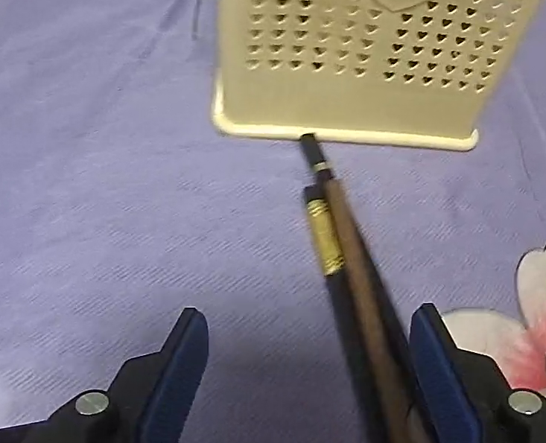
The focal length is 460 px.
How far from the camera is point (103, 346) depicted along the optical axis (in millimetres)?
138

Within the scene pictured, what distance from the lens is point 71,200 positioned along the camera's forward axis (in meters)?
0.17

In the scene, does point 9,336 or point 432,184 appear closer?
point 9,336

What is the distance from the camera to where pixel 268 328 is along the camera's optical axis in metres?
0.15

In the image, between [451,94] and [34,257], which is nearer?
[34,257]

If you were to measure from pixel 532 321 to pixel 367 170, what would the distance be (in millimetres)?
96

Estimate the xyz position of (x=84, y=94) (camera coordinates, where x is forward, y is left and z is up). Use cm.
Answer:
(21.3, 9.7, 6.3)

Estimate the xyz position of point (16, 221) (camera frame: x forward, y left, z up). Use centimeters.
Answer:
(16.3, 10.3, -0.1)

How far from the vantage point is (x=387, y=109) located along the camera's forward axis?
19.6cm

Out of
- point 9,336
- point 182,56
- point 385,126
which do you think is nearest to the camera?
point 9,336

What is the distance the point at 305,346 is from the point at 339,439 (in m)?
0.03

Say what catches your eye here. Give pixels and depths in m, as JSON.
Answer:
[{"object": "purple flowered tablecloth", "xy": [25, 175], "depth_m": 0.178}]

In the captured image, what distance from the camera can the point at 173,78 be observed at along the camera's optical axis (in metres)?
0.23

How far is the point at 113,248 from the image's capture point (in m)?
0.16

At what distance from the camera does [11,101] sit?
20.7 centimetres

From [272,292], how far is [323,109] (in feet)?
0.28

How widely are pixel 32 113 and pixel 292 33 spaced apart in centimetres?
13.5

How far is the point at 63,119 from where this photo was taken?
20.1cm
